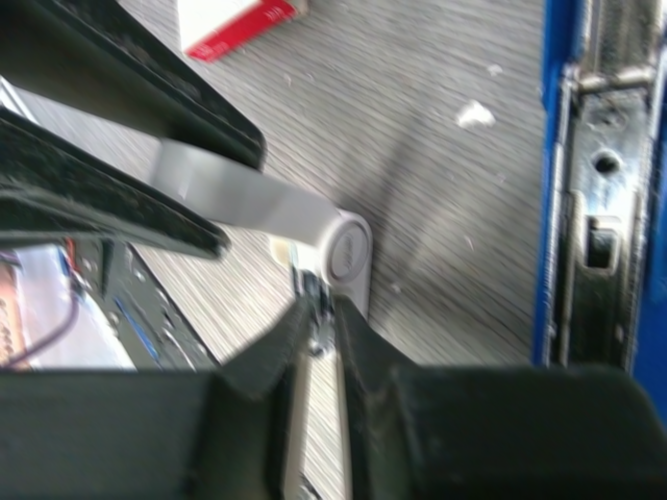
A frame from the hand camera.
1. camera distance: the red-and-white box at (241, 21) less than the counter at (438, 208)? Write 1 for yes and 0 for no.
0
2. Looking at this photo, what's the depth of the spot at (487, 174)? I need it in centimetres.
11.8
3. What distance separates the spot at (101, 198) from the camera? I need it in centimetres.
7.5
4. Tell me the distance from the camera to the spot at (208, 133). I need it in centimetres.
9.1
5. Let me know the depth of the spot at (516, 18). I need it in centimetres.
10.5
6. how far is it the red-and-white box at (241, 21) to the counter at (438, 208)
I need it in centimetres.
10.6
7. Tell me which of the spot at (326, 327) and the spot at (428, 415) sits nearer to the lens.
spot at (428, 415)
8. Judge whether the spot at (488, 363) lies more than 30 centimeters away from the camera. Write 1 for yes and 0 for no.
0
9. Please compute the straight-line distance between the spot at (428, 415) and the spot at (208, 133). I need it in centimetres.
7.8
